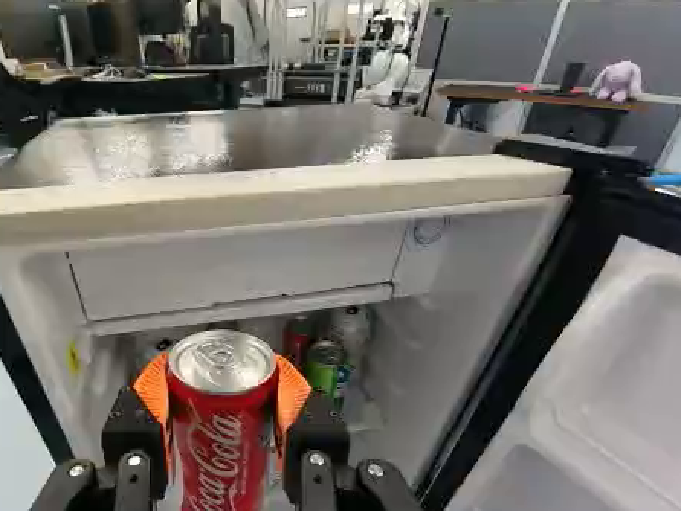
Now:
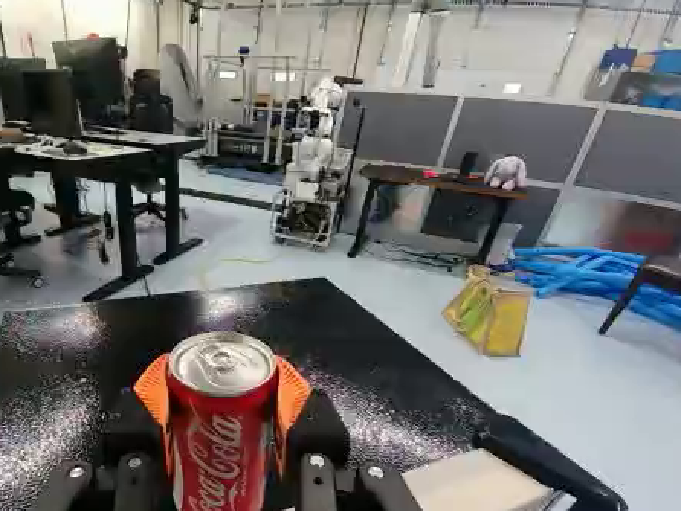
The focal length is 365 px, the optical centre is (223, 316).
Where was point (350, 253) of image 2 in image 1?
hidden
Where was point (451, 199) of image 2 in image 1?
[549, 118]
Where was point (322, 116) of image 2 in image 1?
[397, 25]
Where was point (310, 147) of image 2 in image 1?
[382, 65]
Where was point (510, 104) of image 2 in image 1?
[625, 3]
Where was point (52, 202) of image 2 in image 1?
hidden
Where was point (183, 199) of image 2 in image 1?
hidden
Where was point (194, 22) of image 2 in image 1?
out of view
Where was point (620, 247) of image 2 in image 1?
out of view
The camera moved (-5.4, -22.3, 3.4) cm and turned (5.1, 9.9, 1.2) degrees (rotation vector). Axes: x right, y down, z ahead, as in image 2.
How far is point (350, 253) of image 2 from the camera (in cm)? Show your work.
Match in image 1: hidden, so can't triangulate
Estimated depth: about 296.4 cm
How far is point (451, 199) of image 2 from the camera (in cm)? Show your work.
Match in image 1: (549, 118)
Lens distortion: too large to triangulate
Estimated depth: about 283.1 cm
